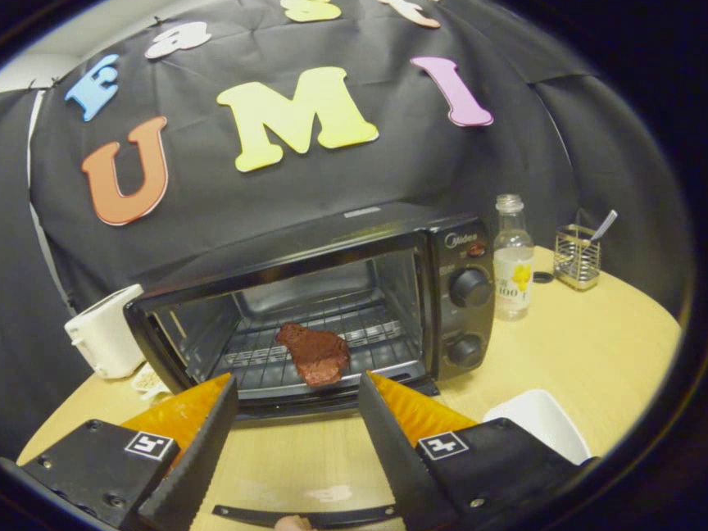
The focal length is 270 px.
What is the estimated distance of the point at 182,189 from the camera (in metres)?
0.51

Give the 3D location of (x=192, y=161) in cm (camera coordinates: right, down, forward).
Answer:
(-37.0, -29.5, 50.2)

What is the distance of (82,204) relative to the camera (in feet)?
1.39

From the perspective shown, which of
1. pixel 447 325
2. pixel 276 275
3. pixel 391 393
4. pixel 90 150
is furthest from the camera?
pixel 90 150

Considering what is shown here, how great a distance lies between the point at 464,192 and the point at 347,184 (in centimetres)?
31.7

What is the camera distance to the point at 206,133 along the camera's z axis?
493mm

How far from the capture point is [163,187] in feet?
1.62

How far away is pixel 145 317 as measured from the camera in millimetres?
171

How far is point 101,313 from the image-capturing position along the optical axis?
1.037 ft

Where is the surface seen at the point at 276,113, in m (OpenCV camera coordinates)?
(-0.164, -0.429, 0.527)

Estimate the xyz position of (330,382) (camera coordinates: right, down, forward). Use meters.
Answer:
(-0.020, 0.147, 0.267)

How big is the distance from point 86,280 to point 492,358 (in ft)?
3.28

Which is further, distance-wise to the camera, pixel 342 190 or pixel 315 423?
pixel 342 190

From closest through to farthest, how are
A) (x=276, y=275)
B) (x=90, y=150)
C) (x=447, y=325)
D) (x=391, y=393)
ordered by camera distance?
(x=391, y=393), (x=276, y=275), (x=447, y=325), (x=90, y=150)

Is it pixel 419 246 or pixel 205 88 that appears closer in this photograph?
pixel 419 246

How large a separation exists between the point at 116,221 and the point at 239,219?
36.1 centimetres

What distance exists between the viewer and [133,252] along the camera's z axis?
504 mm

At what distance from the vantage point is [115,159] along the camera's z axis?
0.43 meters

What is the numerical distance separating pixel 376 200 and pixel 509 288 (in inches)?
14.79

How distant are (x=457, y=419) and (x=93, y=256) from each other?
0.87 meters

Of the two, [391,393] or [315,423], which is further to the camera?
[315,423]

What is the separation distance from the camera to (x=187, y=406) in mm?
86

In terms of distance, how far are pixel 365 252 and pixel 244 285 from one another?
9.5cm
